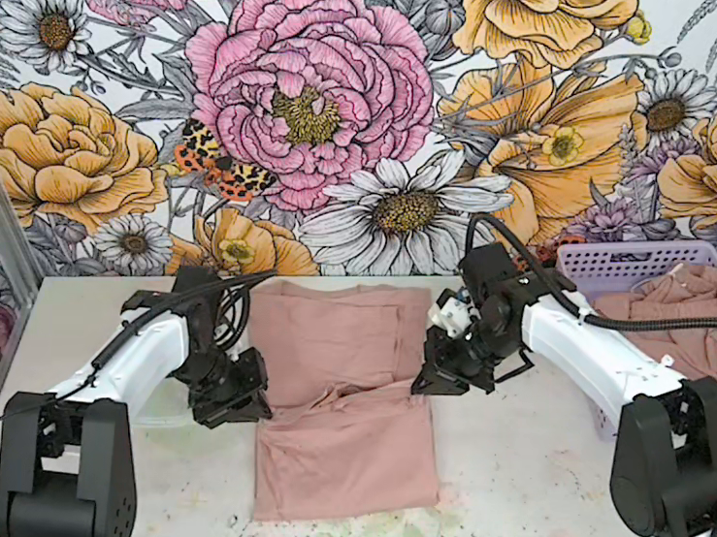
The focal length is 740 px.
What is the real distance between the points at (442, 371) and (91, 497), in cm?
47.2
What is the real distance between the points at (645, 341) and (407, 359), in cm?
35.8
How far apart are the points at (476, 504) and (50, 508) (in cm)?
57.7
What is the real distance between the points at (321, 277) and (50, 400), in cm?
73.9
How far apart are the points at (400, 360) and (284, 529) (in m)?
0.316
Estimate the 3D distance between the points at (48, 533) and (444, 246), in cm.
83.1
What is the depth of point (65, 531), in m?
0.565
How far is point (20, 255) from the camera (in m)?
1.197
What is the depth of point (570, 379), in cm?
72.3
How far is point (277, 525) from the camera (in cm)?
95.7
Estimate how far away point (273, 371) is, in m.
1.112
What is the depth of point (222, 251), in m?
1.233
